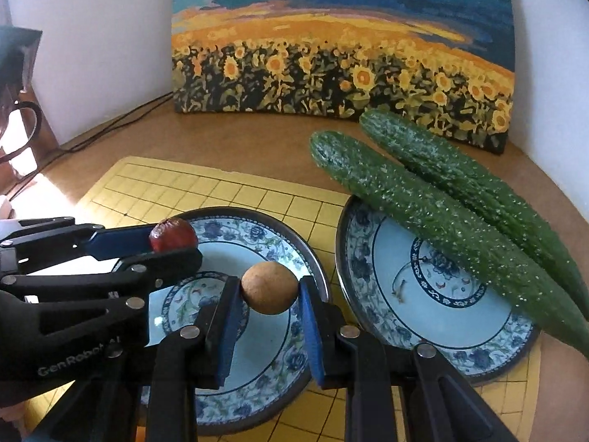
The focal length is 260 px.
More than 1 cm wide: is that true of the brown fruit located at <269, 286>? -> Yes
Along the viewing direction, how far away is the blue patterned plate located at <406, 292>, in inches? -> 5.4 in
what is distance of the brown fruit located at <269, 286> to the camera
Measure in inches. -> 4.1 in
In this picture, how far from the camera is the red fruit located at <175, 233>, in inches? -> 5.6 in
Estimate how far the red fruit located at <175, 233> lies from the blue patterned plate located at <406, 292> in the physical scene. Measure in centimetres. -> 14.4 cm
